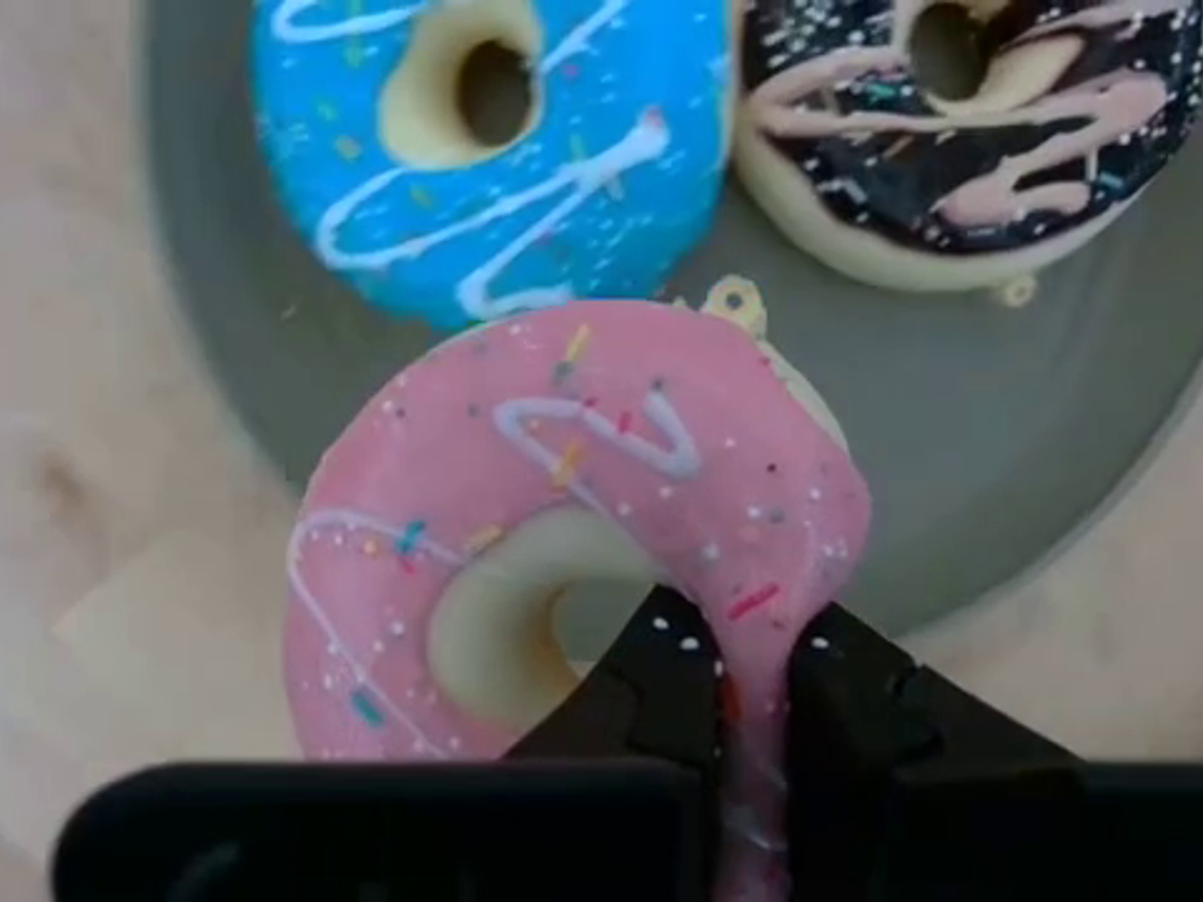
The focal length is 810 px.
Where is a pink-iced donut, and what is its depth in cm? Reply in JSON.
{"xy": [605, 439], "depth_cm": 8.8}
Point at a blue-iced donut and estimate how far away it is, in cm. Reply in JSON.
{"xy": [472, 229], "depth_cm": 13.3}
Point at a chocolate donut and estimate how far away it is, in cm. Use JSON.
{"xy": [938, 191], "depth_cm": 13.7}
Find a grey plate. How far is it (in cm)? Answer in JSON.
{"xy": [1006, 404], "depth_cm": 16.1}
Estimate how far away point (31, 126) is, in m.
0.161
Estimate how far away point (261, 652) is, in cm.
18.6
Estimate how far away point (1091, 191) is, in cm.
13.7
